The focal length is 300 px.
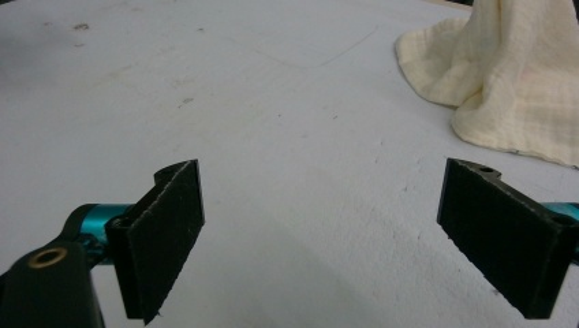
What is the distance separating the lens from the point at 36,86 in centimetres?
28.0

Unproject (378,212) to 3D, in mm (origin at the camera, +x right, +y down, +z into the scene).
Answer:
(53, 29, 174)

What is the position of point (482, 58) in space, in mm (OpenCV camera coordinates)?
(147, -80, 223)

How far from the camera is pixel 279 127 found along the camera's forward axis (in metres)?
0.228

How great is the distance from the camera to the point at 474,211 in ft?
0.281

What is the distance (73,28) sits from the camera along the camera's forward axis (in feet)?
1.217

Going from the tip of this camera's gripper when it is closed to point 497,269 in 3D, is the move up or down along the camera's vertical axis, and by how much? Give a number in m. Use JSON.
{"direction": "down", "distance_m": 0.021}

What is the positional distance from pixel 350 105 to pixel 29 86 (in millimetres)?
301

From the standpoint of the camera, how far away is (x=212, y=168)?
0.201 m

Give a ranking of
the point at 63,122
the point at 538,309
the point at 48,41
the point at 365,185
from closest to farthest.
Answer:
the point at 538,309
the point at 365,185
the point at 63,122
the point at 48,41

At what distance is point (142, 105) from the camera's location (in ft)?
0.831

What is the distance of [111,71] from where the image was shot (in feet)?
0.964

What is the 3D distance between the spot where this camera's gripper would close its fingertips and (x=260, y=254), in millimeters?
67

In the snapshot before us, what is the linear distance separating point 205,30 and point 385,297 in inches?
13.39

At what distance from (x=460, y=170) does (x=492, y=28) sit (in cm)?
18.3

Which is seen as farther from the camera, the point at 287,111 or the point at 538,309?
the point at 287,111

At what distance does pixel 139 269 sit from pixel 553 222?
0.089 m

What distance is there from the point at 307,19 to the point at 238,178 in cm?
25.9

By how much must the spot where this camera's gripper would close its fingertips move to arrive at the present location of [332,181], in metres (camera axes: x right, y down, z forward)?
(0.019, 0.005, 0.079)

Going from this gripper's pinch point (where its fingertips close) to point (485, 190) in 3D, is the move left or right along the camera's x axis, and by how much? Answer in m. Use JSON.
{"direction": "right", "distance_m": 0.045}

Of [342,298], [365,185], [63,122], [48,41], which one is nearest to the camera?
[342,298]

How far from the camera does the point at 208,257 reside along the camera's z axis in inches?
6.23

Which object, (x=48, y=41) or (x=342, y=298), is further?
(x=48, y=41)

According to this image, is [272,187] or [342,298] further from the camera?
[272,187]

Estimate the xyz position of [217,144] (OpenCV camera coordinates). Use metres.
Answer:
(-0.052, -0.014, 0.218)

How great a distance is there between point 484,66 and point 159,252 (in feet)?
0.819

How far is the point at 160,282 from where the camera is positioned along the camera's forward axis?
0.236ft
